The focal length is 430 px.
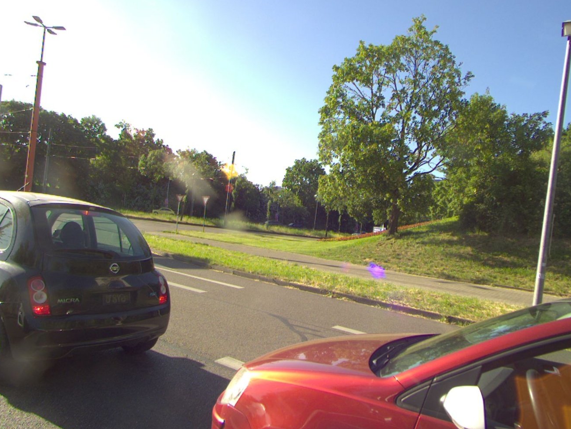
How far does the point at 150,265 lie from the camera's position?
421 centimetres

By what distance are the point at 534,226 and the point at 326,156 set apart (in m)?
11.0

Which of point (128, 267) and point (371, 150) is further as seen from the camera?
point (371, 150)

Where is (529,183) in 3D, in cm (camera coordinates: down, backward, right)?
(-139, -2010, 1137)

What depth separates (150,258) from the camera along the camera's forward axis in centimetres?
435

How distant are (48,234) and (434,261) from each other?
17.5 metres

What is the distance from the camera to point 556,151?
9.28 meters

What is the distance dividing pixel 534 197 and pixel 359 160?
8218mm

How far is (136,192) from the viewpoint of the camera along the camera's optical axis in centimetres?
7390

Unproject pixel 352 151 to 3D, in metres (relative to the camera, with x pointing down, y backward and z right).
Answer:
(-2.83, -20.10, 3.10)

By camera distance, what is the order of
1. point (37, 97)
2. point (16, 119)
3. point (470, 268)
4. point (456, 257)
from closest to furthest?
point (470, 268)
point (456, 257)
point (37, 97)
point (16, 119)

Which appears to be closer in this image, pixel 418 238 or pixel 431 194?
pixel 431 194

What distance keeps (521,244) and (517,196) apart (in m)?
2.77

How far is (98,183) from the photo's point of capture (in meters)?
72.3

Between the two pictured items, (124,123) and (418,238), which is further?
(124,123)

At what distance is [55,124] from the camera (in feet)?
210

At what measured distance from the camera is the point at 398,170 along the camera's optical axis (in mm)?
24219

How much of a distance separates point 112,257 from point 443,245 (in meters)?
19.0

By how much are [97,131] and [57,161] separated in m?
9.60

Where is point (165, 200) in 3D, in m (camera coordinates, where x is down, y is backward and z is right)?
(-2.35, -76.18, -21.32)

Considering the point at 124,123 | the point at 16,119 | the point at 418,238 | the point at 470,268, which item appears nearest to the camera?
the point at 470,268

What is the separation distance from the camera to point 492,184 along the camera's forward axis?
70.5 feet

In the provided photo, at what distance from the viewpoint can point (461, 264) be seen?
18.2m
